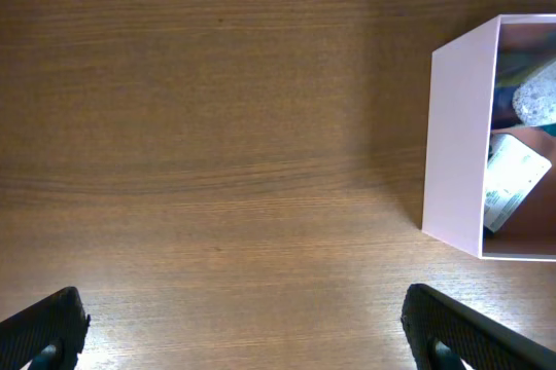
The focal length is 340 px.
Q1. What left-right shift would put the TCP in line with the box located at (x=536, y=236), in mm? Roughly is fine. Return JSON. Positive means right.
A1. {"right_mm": 302}

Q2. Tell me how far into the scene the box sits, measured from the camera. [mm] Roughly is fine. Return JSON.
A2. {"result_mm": 346}

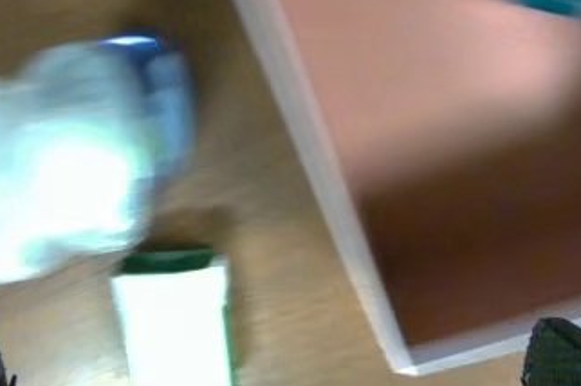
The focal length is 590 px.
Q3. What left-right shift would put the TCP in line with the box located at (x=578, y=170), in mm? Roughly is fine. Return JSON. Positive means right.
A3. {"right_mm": 159}

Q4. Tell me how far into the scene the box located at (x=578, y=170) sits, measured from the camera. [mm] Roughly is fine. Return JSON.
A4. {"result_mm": 304}

